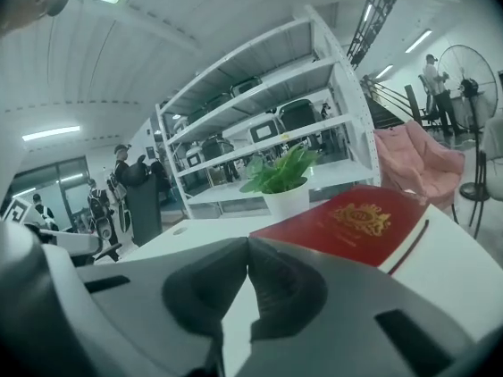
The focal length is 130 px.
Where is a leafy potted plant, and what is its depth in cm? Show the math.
Location: (280, 182)
Edge pixels: (249, 175), (305, 184)
Apparent size = sqrt((305 - 249)^2 + (184 - 175)^2) = 57 px
True size ≈ 12.7 cm
Distance from the camera = focal length * true size / apparent size = 130 * 12.7 / 57 = 29.0 cm
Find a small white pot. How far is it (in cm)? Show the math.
Location: (285, 205)
Edge pixels: (269, 208), (308, 194)
Apparent size = sqrt((308 - 269)^2 + (208 - 194)^2) = 41 px
True size ≈ 8.6 cm
Distance from the camera = focal length * true size / apparent size = 130 * 8.6 / 41 = 27.3 cm
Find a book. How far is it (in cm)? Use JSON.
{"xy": [334, 229], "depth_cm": 16.4}
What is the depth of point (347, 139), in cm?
117.8
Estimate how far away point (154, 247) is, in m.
0.356
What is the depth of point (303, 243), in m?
0.160
